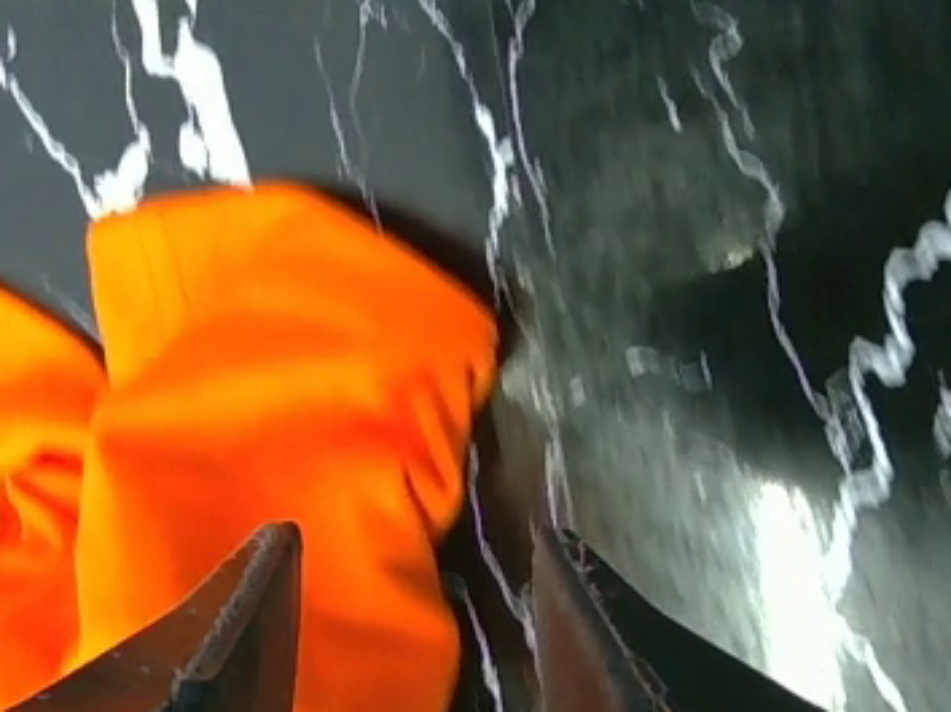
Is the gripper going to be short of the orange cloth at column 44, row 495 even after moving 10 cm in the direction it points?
no
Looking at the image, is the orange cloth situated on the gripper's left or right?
left
